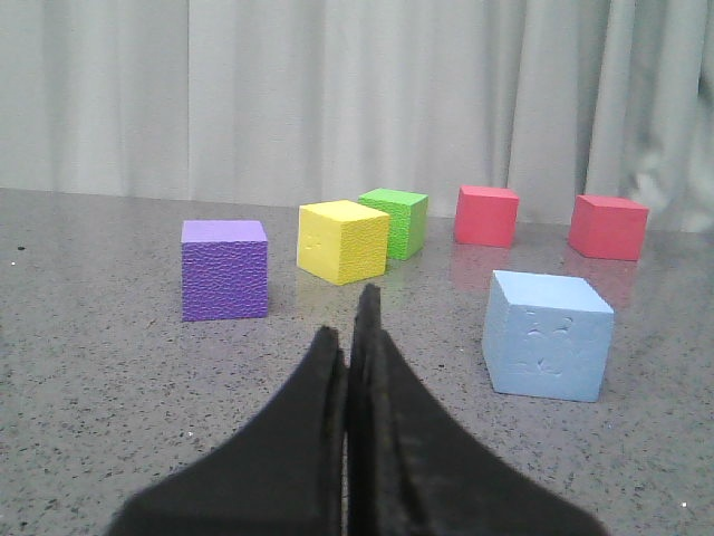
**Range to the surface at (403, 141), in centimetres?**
74.6

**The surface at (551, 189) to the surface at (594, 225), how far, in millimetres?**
154

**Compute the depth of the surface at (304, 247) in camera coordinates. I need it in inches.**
20.2

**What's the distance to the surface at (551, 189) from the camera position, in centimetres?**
75.8

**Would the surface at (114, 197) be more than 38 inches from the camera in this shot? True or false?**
false

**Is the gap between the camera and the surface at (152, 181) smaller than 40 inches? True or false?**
true

